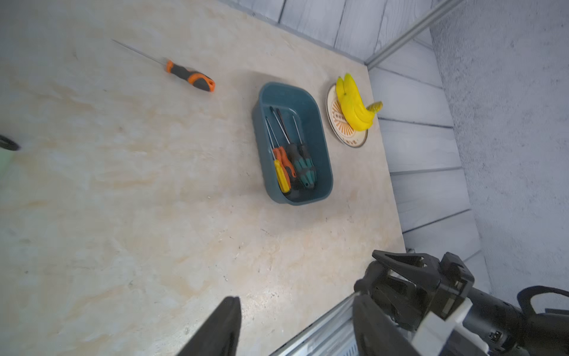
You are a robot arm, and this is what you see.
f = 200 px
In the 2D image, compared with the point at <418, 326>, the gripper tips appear higher.
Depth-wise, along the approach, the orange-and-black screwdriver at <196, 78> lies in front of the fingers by 34.2 centimetres.
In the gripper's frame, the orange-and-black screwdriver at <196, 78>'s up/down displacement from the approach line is 9.0 centimetres up.
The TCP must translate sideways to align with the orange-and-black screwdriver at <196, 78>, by 17.0 centimetres left.
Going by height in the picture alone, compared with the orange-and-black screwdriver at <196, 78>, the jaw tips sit lower.
